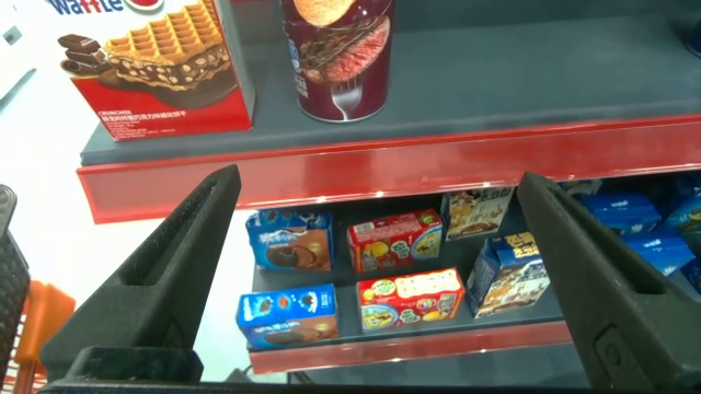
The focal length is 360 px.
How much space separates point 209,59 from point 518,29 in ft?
0.860

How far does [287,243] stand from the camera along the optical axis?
1.794 ft

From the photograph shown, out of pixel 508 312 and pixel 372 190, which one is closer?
pixel 372 190

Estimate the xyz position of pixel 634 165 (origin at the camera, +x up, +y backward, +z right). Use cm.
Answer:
(2.5, -24.6, 19.7)

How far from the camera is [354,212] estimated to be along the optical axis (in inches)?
23.05

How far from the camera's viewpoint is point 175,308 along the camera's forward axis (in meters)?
0.082

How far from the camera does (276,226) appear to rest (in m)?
0.535

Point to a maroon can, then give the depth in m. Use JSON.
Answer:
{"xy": [336, 55], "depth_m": 0.205}

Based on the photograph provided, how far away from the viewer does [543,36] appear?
301 millimetres

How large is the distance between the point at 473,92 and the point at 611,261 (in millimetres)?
190

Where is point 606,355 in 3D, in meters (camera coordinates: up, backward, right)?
(-0.035, -0.082, 0.059)

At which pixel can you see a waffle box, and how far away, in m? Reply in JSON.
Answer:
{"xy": [153, 60], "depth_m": 0.195}

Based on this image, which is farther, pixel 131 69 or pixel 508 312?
pixel 508 312

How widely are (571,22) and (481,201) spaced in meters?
0.283

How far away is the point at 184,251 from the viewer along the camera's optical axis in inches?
3.44

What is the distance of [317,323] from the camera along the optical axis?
46.7 cm

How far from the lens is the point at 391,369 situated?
53.7 cm

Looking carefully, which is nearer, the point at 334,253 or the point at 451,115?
the point at 451,115

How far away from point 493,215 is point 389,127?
0.405 m
